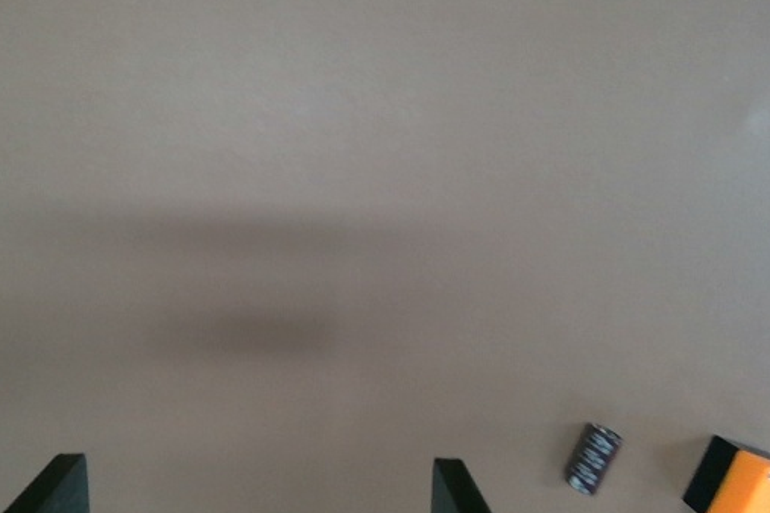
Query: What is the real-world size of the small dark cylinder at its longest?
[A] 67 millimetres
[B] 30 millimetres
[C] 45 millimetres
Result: [A]
